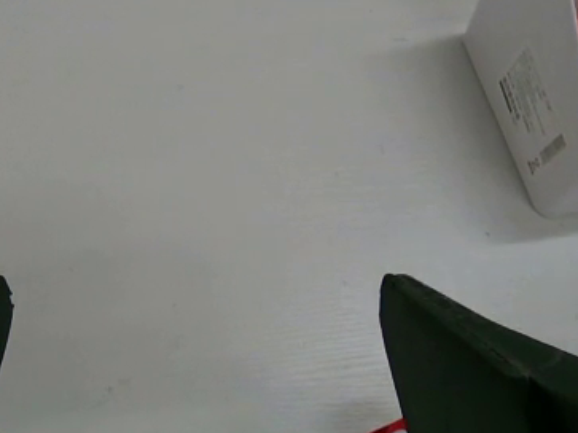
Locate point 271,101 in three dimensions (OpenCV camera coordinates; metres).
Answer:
(-0.012, -0.074, 0.400)

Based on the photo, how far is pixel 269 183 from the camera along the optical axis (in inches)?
14.72

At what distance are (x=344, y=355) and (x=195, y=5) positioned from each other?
0.848 feet

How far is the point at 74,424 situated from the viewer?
0.304 m

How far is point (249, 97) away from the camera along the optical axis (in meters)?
0.400

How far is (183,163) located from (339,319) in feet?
0.428

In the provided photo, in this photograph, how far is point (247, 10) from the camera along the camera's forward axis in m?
0.431

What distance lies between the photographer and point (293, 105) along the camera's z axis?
1.311ft

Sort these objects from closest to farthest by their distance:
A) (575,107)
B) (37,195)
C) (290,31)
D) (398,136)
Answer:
(575,107) < (37,195) < (398,136) < (290,31)

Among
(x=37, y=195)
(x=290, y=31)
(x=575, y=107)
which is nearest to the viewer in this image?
(x=575, y=107)

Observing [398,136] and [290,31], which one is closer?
[398,136]

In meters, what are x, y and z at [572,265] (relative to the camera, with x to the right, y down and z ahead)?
(0.157, 0.027, 0.368)

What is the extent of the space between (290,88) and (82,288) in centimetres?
18.2

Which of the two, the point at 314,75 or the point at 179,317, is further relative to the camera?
the point at 314,75

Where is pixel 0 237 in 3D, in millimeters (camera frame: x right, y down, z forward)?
(-166, 12, 343)

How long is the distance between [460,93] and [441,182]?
0.226 ft

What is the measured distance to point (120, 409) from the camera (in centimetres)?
31.0

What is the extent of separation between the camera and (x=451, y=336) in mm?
109

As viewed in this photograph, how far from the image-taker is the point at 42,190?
1.177 ft

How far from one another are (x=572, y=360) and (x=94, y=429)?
265 mm

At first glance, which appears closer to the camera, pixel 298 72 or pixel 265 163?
pixel 265 163

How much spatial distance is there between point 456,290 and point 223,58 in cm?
20.6

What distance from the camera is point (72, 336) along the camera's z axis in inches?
12.73
